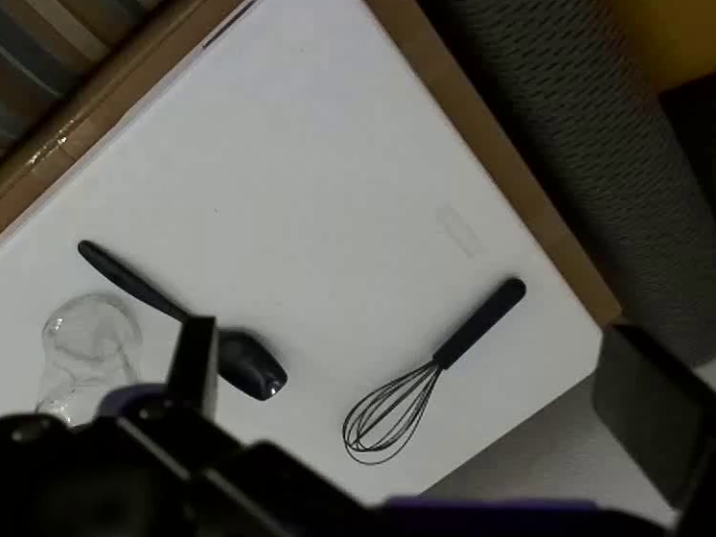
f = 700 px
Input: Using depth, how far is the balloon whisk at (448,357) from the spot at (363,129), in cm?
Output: Close to 29.2 cm.
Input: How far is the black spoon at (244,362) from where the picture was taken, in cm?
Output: Close to 68.7 cm.
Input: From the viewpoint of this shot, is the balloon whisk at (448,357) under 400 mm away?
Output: no
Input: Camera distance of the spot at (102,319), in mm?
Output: About 599 mm from the camera.
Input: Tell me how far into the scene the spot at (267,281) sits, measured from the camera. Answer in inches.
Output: That's 26.6 in.
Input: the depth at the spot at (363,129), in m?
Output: About 0.617 m.
